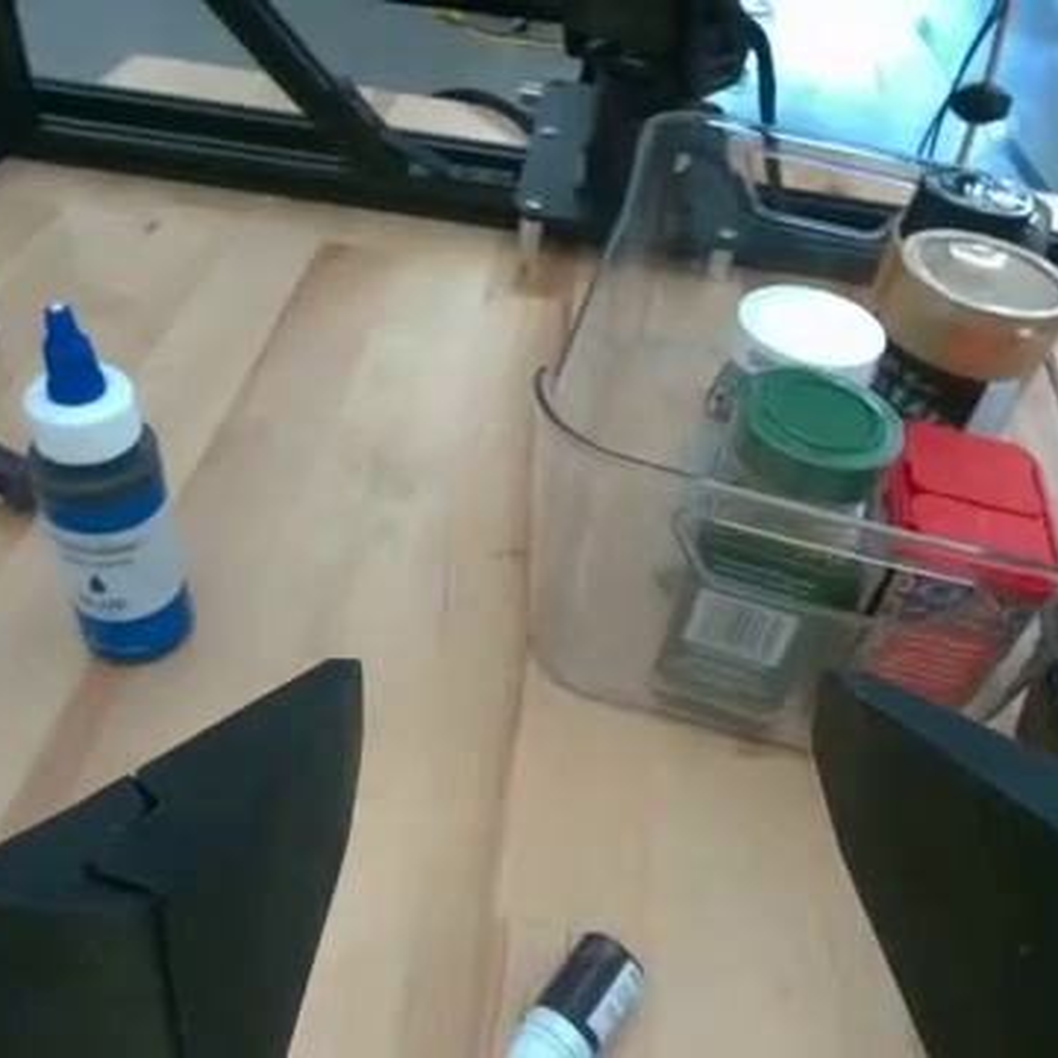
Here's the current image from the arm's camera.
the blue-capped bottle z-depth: 0.25 m
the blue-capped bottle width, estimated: 0.03 m
